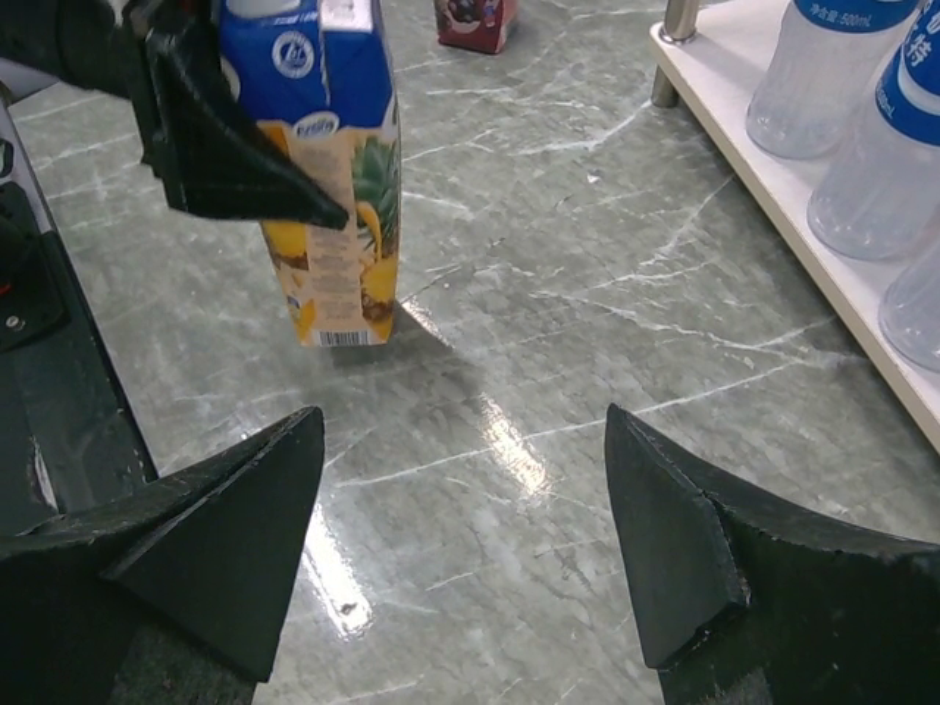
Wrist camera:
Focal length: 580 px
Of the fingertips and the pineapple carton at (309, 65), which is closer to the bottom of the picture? the fingertips
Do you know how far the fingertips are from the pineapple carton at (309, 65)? 17.8 centimetres
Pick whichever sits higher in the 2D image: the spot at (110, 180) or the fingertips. the spot at (110, 180)
